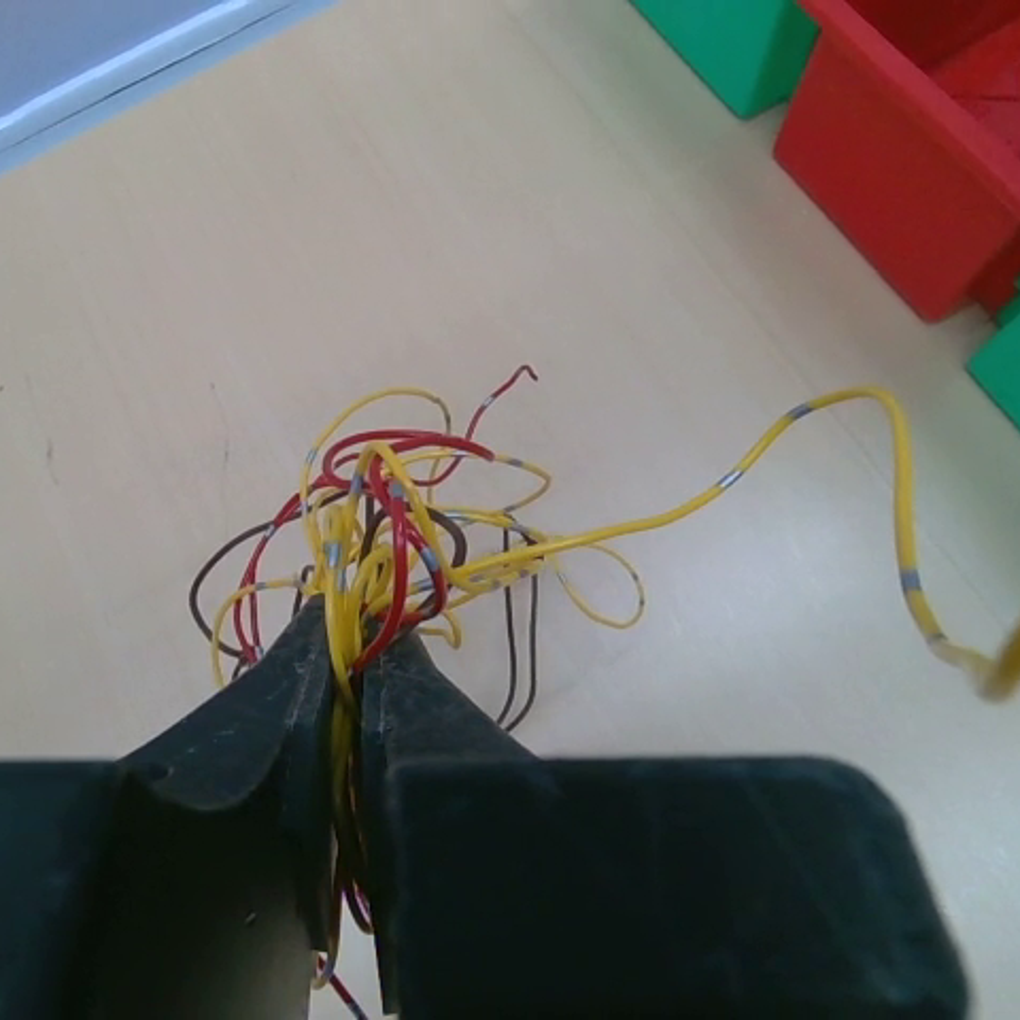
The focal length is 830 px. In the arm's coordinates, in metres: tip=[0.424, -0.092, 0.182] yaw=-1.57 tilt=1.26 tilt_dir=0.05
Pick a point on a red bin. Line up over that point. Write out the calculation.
Red bin: at (921, 137)
Spot straight below the gripper: (443, 729)
Offset right in the picture ≈ 0.172 m
Offset up in the picture ≈ 0.180 m
Picture right, in the arm's axes = (cos(yaw), sin(yaw)) = (cos(-1.57), sin(-1.57)) = (0.001, -1.000)
Picture up, in the arm's axes = (-sin(yaw), cos(yaw)) = (1.000, 0.001)
Move = offset right · picture right + offset up · picture up = 0.172 · (0.001, -1.000) + 0.180 · (1.000, 0.001) = (0.180, -0.172) m
New position = tip + move = (0.424, -0.092) + (0.180, -0.172) = (0.604, -0.264) m
Distance to move = √(0.180² + (-0.172)²) = 0.249 m
Lined up before moving (within 0.02 m)? 0.249 ≥ 0.02, so no
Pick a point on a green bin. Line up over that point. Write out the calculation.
Green bin: at (746, 47)
Spot straight below the gripper: (443, 729)
Offset right in the picture ≈ 0.134 m
Offset up in the picture ≈ 0.260 m
Picture right, in the arm's axes = (cos(yaw), sin(yaw)) = (cos(-1.57), sin(-1.57)) = (0.001, -1.000)
Picture up, in the arm's axes = (-sin(yaw), cos(yaw)) = (1.000, 0.001)
Move = offset right · picture right + offset up · picture up = 0.134 · (0.001, -1.000) + 0.260 · (1.000, 0.001) = (0.260, -0.134) m
New position = tip + move = (0.424, -0.092) + (0.260, -0.134) = (0.684, -0.226) m
Distance to move = √(0.260² + (-0.134)²) = 0.292 m
Lined up before moving (within 0.02 m)? 0.292 ≥ 0.02, so no
